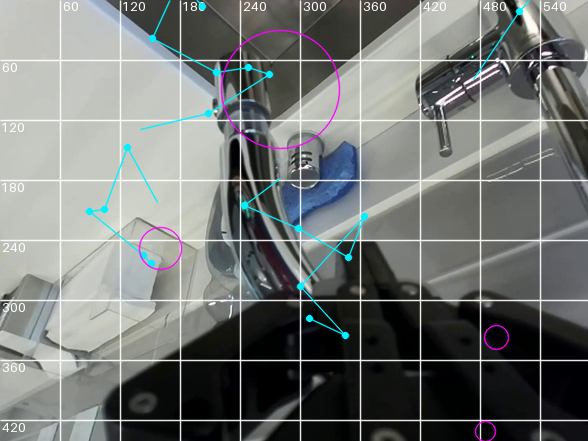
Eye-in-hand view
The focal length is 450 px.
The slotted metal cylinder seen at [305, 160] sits 52.1cm from the camera.
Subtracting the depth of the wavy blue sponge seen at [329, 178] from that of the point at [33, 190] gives 11.5cm.
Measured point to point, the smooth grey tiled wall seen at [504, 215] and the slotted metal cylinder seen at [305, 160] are 22.2cm apart.
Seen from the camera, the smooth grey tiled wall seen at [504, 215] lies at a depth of 38.3cm.
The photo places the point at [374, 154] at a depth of 52.8cm.
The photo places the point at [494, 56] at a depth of 37.5cm.
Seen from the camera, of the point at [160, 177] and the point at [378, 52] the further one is the point at [160, 177].
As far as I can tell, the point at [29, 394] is 123.7cm from the camera.
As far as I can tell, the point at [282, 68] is 63.3cm from the camera.
